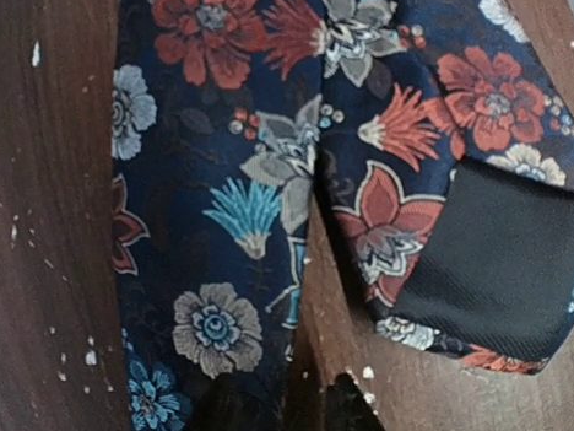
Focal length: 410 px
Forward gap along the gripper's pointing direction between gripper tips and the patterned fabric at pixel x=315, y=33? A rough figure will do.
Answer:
4 centimeters or so.
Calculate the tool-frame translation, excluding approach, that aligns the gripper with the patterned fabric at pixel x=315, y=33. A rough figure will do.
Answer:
Shift 1 centimeter to the right and 8 centimeters up.
